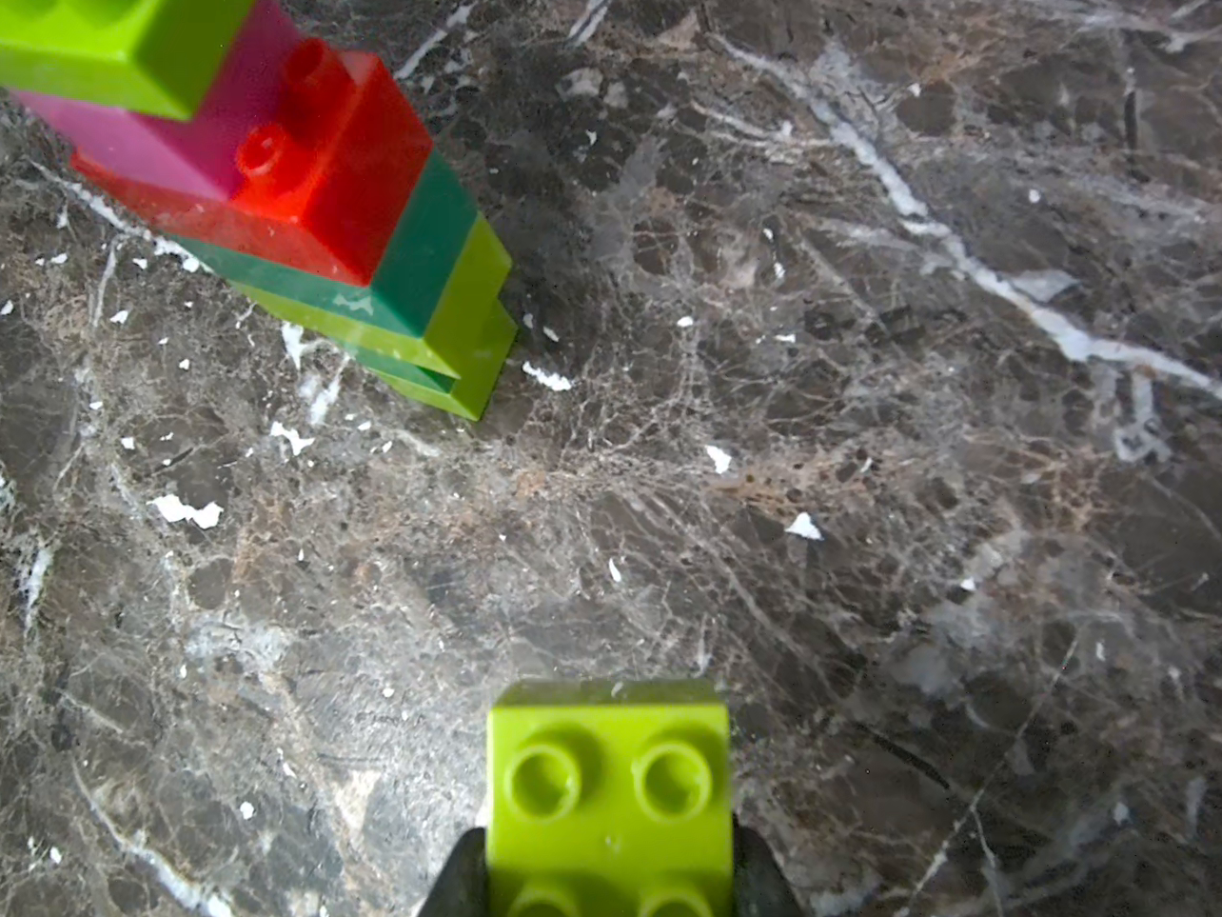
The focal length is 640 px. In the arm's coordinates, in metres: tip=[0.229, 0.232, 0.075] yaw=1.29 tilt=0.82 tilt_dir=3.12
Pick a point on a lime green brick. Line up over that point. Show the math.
Lime green brick: at (611, 790)
Spot straight below the gripper: (607, 853)
Error right in the picture ≈ 0.005 m
Error up in the picture ≈ 0.010 m
Picture right, in the arm's axes = (cos(yaw), sin(yaw)) = (cos(1.29), sin(1.29)) = (0.277, 0.961)
Picture up, in the arm's axes = (-sin(yaw), cos(yaw)) = (-0.961, 0.277)
Move = error right · picture right + error up · picture up = 0.005 · (0.277, 0.961) + 0.010 · (-0.961, 0.277) = (-0.008, 0.008) m
Target = tip + move = (0.229, 0.232) + (-0.008, 0.008) = (0.221, 0.240) m
Distance to move = √((-0.008)² + 0.008²) = 0.011 m
Already lined up (within 0.02 m)? 0.011 < 0.02, so yes
